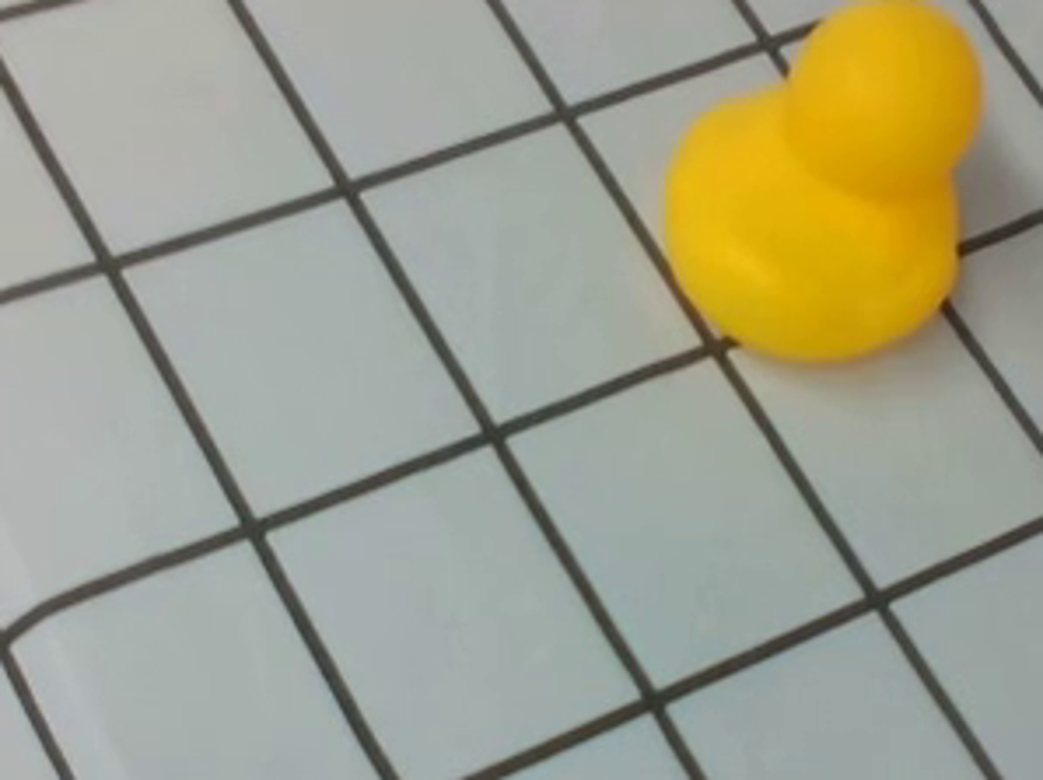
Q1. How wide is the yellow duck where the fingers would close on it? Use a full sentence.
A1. A grasp on the yellow duck requires a jaw opening of about 2.1 inches.

